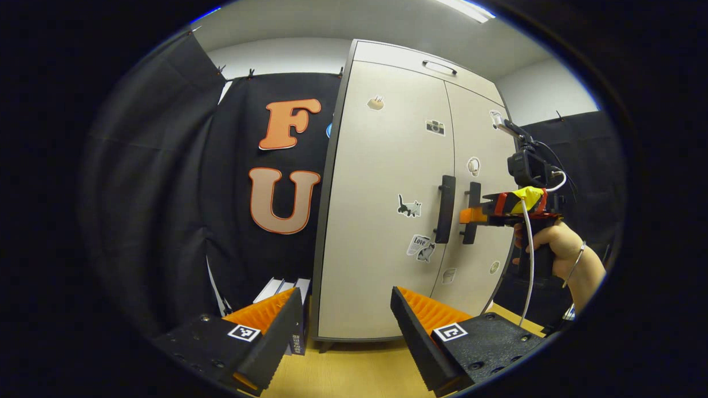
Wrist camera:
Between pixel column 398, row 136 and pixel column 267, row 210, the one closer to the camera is pixel column 398, row 136.
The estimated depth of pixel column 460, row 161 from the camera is 362 millimeters.
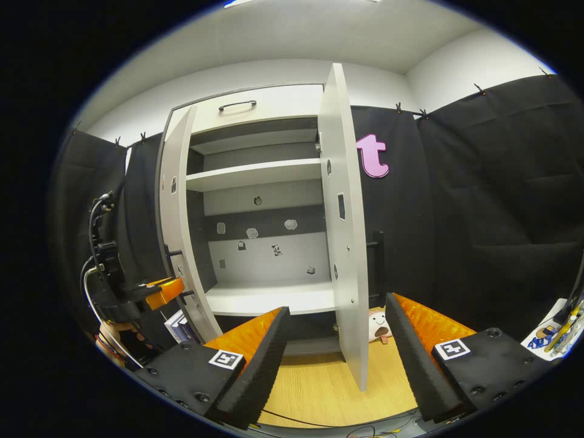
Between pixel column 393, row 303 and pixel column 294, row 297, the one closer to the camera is pixel column 393, row 303.
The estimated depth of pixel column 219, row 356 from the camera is 63 millimeters.
